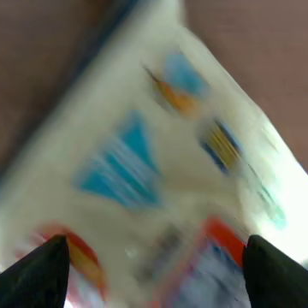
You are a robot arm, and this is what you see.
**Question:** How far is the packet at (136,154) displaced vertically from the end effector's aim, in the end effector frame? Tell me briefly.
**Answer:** Roughly 15 millimeters up.

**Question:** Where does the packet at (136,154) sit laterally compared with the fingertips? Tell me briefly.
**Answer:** Just about 7 millimeters to the left.

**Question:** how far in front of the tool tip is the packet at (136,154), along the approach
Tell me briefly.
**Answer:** It's 46 millimeters.

